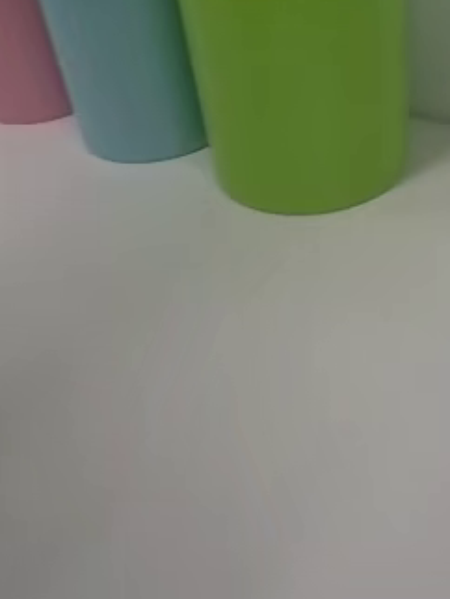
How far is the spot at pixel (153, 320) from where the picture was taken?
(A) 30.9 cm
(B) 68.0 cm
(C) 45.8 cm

C

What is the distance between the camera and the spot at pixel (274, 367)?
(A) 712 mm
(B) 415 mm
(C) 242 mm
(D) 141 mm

B

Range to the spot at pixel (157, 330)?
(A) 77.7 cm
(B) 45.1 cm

B

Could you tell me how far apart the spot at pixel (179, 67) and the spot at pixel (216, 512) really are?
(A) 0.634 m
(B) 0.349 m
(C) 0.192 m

B

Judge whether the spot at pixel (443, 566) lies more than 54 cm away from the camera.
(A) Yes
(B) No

B

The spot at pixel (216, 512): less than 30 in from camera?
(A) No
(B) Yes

B

